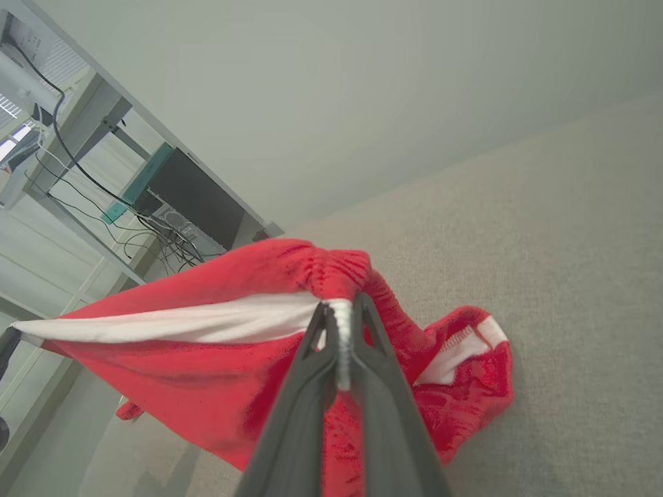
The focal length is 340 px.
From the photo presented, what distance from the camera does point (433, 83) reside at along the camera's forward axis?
562 mm

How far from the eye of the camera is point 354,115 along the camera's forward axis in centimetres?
63.6

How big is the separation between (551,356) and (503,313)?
4.3 centimetres

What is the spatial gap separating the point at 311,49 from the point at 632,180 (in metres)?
0.493

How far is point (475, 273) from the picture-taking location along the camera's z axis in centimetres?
27.8

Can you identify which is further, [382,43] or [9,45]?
[9,45]

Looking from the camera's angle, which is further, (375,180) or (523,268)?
(375,180)

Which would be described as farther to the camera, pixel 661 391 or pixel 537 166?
pixel 537 166

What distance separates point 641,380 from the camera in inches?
6.83

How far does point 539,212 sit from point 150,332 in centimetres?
29.5

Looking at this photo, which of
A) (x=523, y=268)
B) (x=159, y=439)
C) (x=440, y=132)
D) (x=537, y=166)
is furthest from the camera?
(x=440, y=132)

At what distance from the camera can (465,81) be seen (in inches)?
21.53

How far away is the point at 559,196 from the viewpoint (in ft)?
0.935

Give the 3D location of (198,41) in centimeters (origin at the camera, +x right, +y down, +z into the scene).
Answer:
(-22.7, -35.4, 58.0)

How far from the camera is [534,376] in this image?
0.204 metres

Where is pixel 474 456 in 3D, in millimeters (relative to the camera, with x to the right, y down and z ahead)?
(84, 123, 197)

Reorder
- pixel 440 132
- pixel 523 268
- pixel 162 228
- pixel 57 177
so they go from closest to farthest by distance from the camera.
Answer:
pixel 523 268, pixel 440 132, pixel 57 177, pixel 162 228

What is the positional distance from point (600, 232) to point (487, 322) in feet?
0.378

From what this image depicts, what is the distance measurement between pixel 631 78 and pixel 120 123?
4.971 feet

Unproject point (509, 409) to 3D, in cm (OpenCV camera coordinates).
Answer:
(10.7, 9.7, 20.1)

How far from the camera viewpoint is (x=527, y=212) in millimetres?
292

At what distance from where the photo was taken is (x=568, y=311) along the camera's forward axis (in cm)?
21.7

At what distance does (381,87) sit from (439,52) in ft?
0.350
